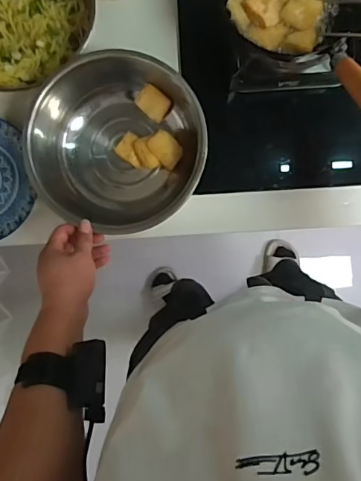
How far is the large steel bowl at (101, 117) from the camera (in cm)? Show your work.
Opposite edges: (115, 49), (115, 235)
Physical size ≈ 28.7 cm
Apparent size = 235 - 49 = 186 px
Focal length ≈ 440 px
Distance = focal length * physical size / apparent size = 440 * 28.7 / 186 = 67.9 cm
